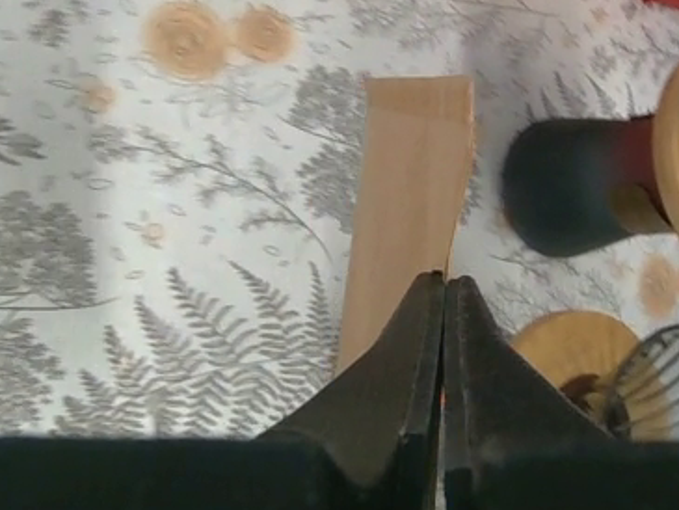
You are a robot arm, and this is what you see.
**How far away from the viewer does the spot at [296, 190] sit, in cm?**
41.8 cm

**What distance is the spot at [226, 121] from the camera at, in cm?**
40.0 cm

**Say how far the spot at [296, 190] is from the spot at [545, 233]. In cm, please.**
15.9 cm

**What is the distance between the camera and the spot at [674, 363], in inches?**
14.1 in

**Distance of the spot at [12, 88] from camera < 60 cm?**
yep

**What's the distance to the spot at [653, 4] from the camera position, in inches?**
22.5 in

